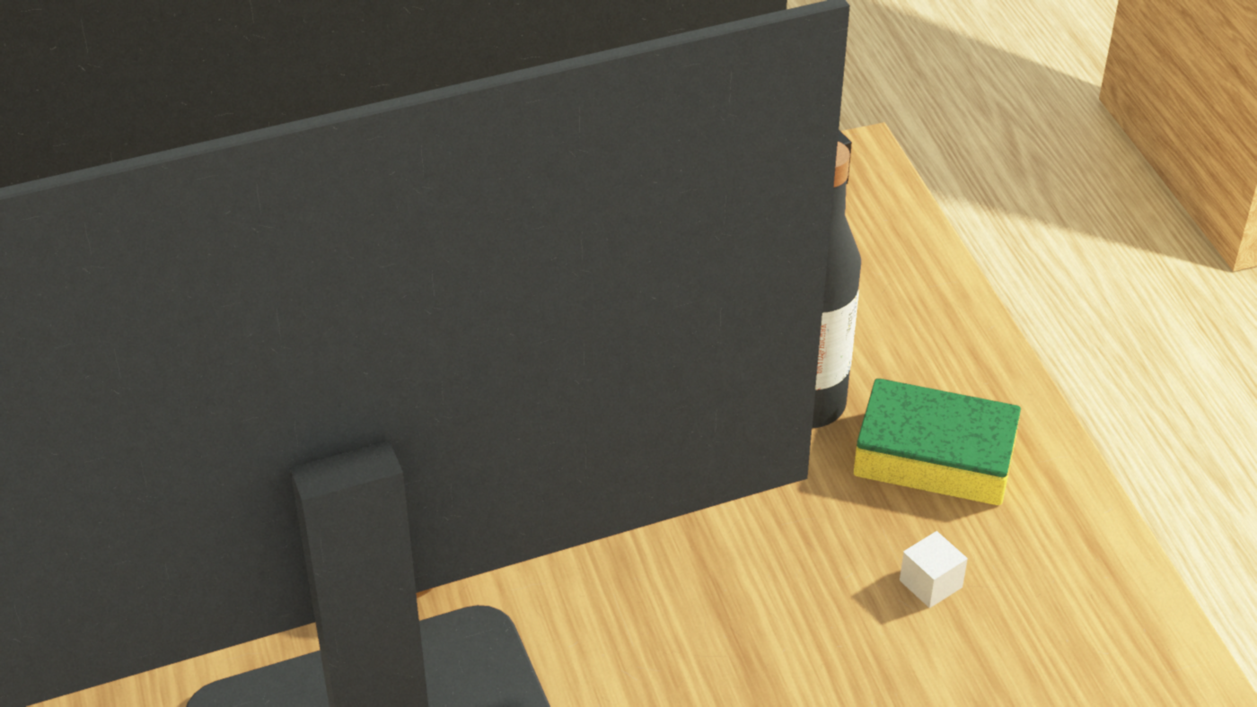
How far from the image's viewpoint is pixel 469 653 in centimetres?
136.1

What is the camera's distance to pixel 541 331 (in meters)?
1.116

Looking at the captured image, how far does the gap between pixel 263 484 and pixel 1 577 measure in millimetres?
142

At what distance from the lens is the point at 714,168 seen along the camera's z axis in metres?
1.083

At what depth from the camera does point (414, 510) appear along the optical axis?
3.849 ft

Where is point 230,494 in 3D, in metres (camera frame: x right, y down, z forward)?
(-0.211, 0.075, 1.112)

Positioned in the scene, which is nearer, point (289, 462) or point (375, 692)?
point (289, 462)

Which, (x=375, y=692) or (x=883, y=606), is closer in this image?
(x=375, y=692)

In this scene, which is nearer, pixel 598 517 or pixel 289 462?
pixel 289 462

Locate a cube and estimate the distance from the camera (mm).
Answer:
[933, 569], 1387 mm

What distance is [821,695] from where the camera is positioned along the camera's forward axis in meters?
1.350

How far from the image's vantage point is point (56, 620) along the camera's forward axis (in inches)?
44.36

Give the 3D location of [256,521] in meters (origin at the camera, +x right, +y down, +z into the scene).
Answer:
(-0.201, 0.091, 1.133)

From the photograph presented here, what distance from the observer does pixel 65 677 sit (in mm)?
1160

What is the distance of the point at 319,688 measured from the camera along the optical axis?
4.400 ft

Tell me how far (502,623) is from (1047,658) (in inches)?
14.09

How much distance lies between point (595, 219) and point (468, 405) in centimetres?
13.2

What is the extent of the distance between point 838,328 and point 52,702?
57.9 centimetres
